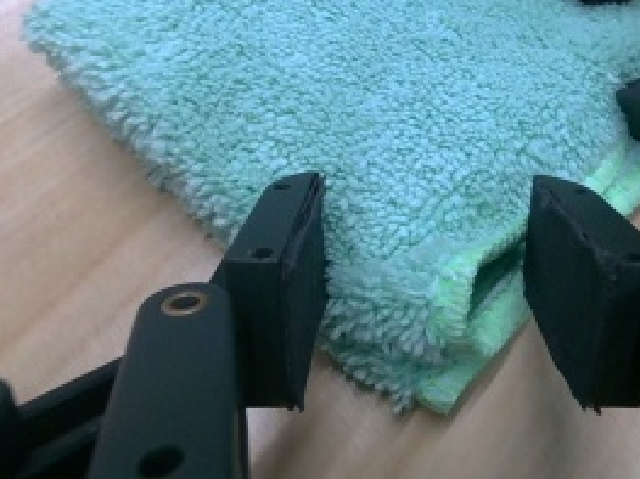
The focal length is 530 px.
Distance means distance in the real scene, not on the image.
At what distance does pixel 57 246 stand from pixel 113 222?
12 mm

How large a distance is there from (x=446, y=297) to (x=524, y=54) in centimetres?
6.5

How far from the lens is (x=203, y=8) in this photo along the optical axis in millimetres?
113

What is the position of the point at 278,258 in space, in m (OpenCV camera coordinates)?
(-0.005, 0.003, 0.072)

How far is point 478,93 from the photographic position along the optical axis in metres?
0.108

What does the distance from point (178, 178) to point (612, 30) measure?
4.40 inches

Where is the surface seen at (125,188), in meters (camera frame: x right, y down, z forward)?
(-0.043, -0.012, 0.126)

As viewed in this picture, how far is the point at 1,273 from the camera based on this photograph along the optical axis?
0.389 feet

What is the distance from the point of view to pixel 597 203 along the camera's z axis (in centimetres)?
7.9

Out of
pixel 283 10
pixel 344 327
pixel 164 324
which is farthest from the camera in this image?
pixel 283 10

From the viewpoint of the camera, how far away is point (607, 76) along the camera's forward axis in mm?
117

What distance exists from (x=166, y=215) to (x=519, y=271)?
0.077m

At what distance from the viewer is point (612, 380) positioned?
0.069 metres

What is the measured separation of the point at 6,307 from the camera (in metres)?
0.115

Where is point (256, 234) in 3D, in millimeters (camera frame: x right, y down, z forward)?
(-9, -1, 78)

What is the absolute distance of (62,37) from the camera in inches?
4.36

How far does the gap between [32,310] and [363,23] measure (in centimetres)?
9.2

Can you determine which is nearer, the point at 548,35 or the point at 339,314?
the point at 339,314

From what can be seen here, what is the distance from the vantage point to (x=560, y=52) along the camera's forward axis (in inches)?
4.84

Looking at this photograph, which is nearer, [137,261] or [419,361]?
[419,361]

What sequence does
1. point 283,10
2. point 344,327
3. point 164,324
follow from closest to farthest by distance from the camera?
point 164,324, point 344,327, point 283,10

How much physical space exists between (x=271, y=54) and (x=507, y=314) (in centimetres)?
7.0
